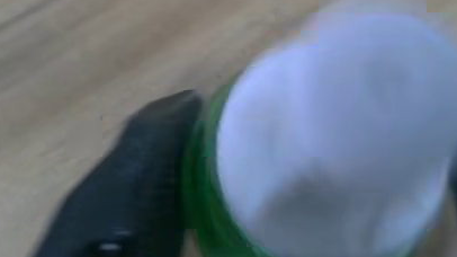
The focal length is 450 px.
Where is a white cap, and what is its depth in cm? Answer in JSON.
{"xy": [346, 125], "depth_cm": 7.0}
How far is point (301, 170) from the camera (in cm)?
7.3
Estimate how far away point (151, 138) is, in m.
0.071
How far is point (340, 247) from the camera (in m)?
0.068
